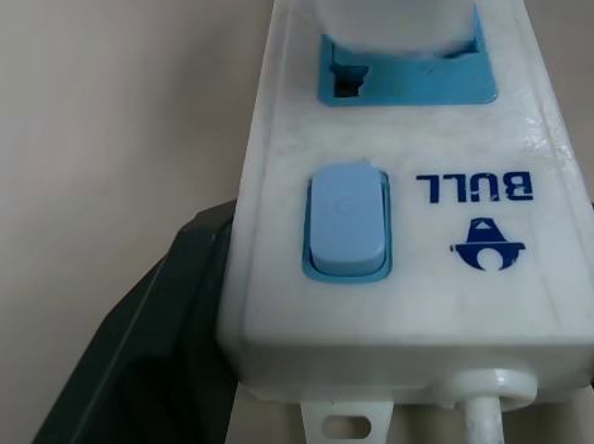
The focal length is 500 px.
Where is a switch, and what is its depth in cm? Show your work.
Location: (347, 214)
Edge pixels: (309, 220), (384, 220)
Size in pixels = 384 - 309 = 75 px
True size ~ 1.1 cm
Depth = focal length * true size / size in pixels = 500 * 1.1 / 75 = 7.3 cm
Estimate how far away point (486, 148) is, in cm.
8.5
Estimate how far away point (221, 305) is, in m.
0.070
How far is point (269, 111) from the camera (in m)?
0.092
